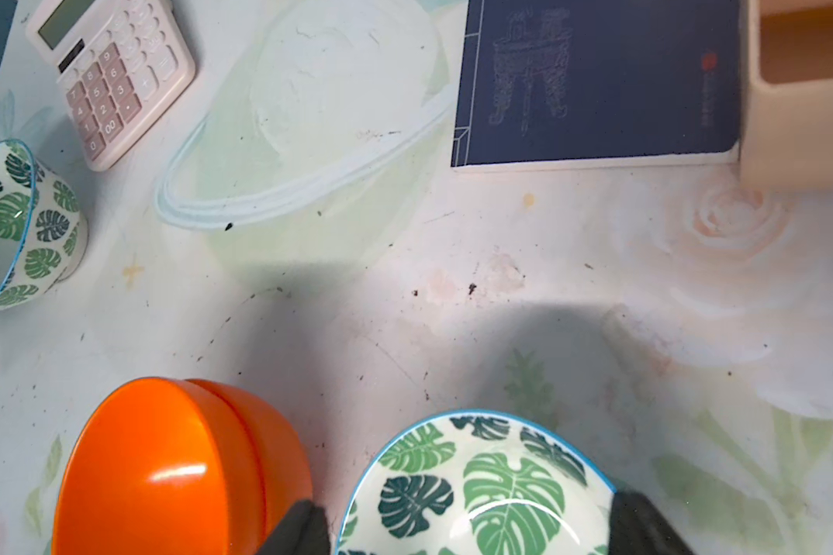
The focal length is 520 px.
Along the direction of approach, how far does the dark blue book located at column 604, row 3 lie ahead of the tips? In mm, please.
About 207 millimeters.
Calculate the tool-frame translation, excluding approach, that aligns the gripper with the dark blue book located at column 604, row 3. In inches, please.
2.8 inches right, 2.4 inches up.
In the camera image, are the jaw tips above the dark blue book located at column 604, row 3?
No.
